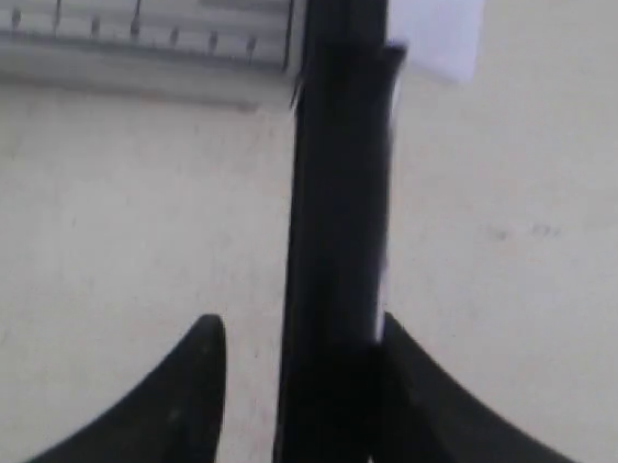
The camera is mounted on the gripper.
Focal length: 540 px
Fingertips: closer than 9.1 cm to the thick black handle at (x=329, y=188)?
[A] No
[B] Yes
[B] Yes

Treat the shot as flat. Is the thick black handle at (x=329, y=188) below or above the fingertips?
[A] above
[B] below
[A] above

